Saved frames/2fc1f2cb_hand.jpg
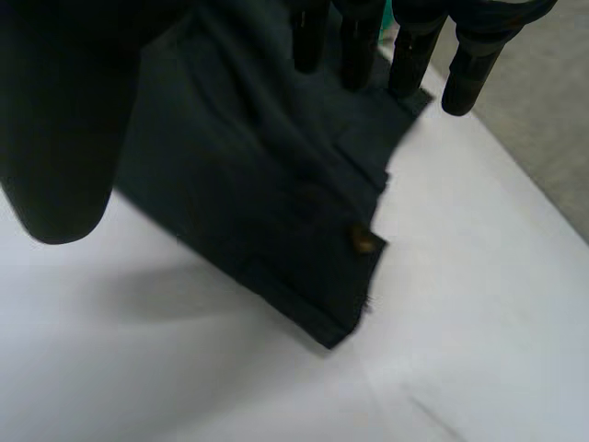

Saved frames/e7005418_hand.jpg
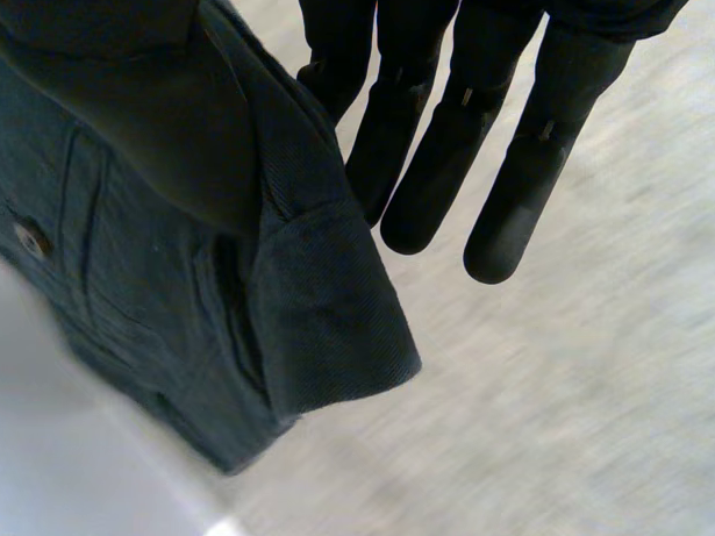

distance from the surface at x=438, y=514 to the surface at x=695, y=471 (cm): 27.0
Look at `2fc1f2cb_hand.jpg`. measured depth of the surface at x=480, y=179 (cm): 51.7
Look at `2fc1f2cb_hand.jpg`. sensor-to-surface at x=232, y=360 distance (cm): 25.2
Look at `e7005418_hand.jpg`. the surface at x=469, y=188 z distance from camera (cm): 52.3
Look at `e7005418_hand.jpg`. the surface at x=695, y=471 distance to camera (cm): 47.9
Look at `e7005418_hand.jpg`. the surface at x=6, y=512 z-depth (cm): 35.2
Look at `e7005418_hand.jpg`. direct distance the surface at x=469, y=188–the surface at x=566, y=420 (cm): 27.6
